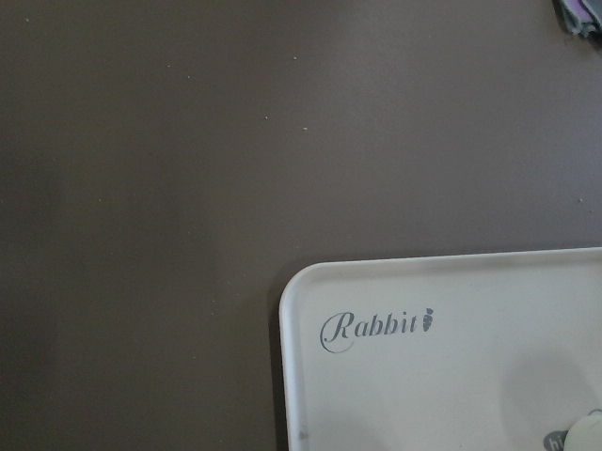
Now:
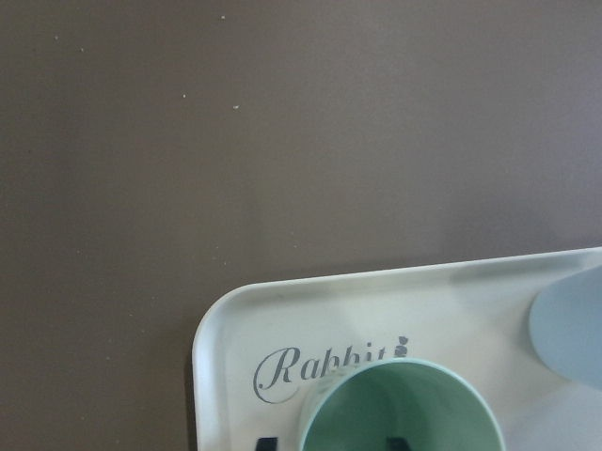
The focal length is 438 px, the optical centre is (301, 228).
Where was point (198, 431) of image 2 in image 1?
[281, 369]
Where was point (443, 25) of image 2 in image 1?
[463, 73]
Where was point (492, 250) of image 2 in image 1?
[496, 247]
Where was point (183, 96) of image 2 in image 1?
[267, 118]
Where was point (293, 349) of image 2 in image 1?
[348, 314]
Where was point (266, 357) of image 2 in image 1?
[329, 318]
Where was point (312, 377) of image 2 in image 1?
[363, 335]
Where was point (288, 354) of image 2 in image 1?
[345, 317]
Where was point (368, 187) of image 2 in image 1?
[405, 195]
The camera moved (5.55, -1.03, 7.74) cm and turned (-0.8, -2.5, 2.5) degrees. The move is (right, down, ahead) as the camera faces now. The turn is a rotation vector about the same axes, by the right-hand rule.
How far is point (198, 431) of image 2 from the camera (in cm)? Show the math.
Match in image 1: (281, 369)
Lens distortion: small
With the camera's turn undone = (281, 369) rotated by (0.8, 2.5, -2.5) degrees = (306, 362)
Parallax in x = 306 - 198 = 108 px
Pixels from centre = 306 - 301 = 5 px
Depth = (focal length * move right - pixels from centre * move ahead) / parallax = (438 * 5.55 - 5 * 7.74) / 108 = (2430.9 - 38.7) / 108 = 2392.2 / 108 = 22.1 cm
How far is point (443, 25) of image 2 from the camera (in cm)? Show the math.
Match in image 1: (463, 73)
Lens distortion: small
With the camera's turn undone = (463, 73) rotated by (0.8, 2.5, -2.5) degrees = (479, 56)
Parallax in x = 479 - 443 = 36 px
Pixels from centre = 479 - 301 = 178 px
Depth = (focal length * move right - pixels from centre * move ahead) / parallax = (438 * 5.55 - 178 * 7.74) / 36 = (2430.9 - 1377.72) / 36 = 1053.18 / 36 = 29.3 cm
